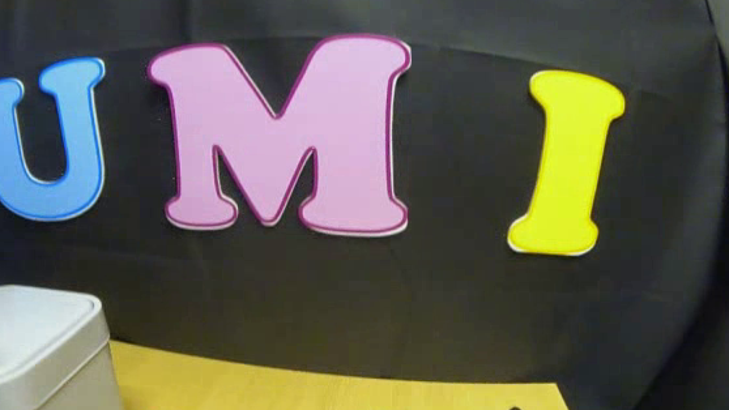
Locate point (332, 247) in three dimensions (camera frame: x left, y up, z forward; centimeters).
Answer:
(4.4, -6.6, 57.6)

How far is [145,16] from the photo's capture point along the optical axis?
48.8 centimetres

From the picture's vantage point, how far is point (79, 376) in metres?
0.306

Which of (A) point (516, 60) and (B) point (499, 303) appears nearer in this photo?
(A) point (516, 60)

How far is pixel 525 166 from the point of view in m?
0.532

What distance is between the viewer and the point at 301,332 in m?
0.634

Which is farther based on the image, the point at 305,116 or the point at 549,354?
the point at 549,354

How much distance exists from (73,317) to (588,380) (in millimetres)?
825

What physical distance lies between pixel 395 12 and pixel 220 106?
272 millimetres

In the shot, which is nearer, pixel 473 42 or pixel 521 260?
pixel 473 42

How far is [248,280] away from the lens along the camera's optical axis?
0.602m

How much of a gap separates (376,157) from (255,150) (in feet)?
0.513

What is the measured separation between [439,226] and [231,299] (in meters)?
0.343

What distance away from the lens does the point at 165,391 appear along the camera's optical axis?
0.570 metres

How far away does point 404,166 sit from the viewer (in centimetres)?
53.4

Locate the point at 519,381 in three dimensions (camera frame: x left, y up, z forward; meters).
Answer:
(-0.297, -0.333, 0.651)

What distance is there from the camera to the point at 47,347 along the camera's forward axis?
0.269m

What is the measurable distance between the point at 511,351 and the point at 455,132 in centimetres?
40.5

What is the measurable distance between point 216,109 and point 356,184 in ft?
0.700

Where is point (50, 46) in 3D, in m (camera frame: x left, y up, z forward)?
(0.469, 0.320, 0.489)

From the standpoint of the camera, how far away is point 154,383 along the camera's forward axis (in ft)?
1.919
